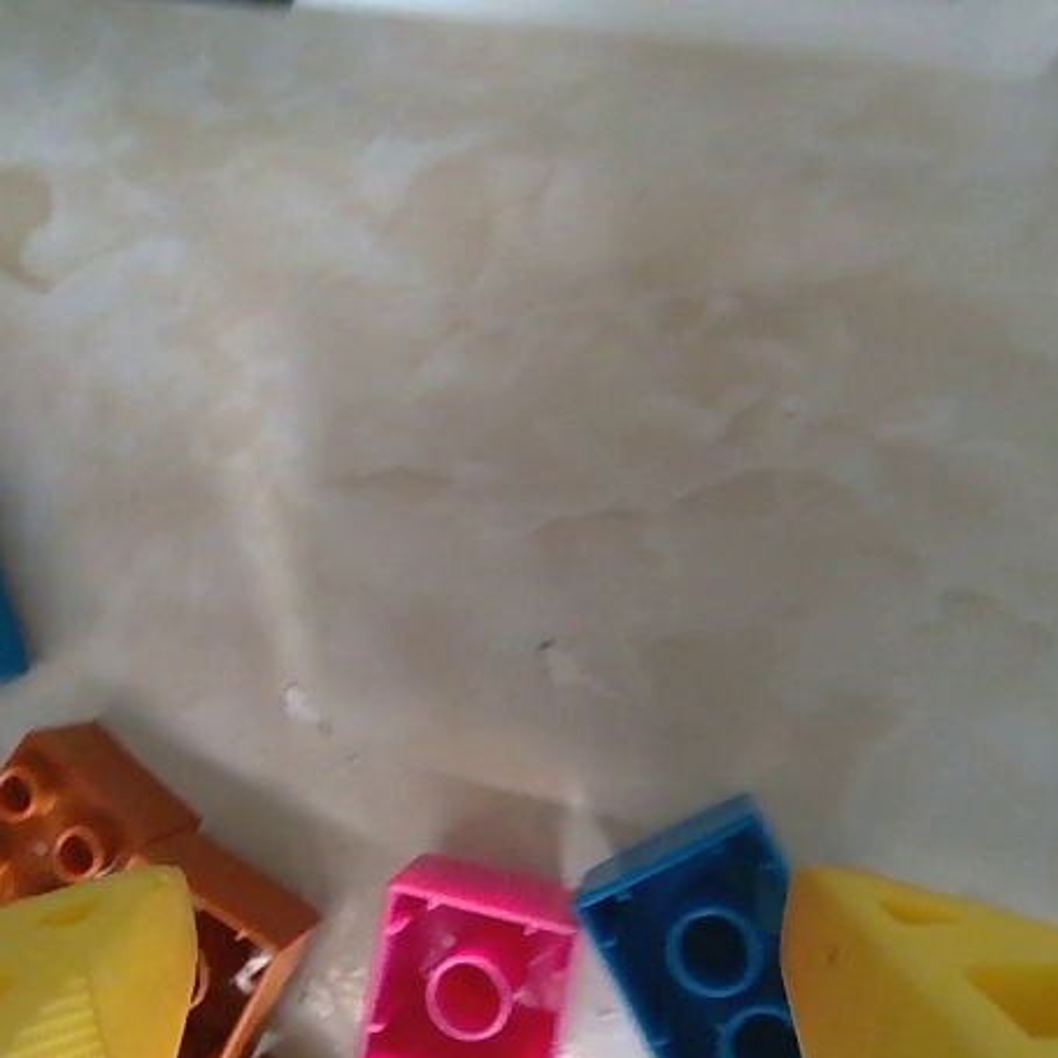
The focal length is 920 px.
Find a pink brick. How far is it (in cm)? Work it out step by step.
Location: (470, 975)
Opposite edges: (373, 968), (562, 1003)
Apparent span = sqrt((562 - 373)^2 + (1003 - 968)^2) = 192 px
Real span: about 3.2 cm
Distance from the camera = focal length * real span / apparent span = 920 * 3.2 / 192 = 15.3 cm
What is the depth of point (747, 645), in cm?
15.9
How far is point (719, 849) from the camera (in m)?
0.140
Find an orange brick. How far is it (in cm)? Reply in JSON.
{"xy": [73, 803], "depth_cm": 16.5}
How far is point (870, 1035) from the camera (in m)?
0.074
